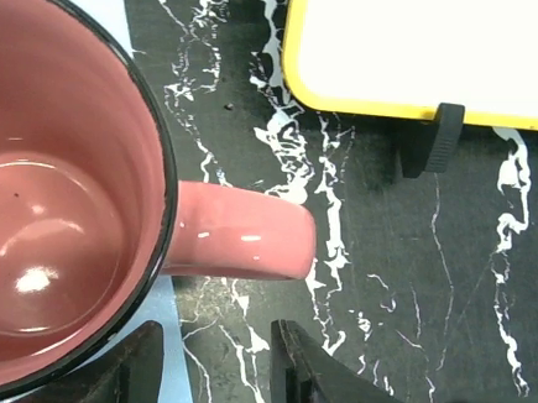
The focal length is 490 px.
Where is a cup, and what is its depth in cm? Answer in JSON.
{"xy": [20, 208], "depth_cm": 16.2}
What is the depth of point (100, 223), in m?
0.17
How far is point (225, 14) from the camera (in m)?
0.23
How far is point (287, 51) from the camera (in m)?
0.20
